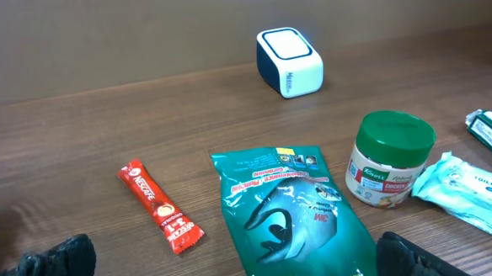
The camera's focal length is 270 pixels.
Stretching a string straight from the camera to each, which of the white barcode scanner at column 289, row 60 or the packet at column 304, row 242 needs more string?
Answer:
the white barcode scanner
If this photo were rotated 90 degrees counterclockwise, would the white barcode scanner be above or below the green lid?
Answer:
below
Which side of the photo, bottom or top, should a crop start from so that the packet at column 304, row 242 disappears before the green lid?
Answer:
bottom
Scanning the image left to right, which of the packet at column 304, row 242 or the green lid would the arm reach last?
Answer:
the green lid
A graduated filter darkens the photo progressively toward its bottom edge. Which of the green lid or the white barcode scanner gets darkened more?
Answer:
the green lid
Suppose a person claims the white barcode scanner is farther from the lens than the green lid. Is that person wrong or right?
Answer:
right
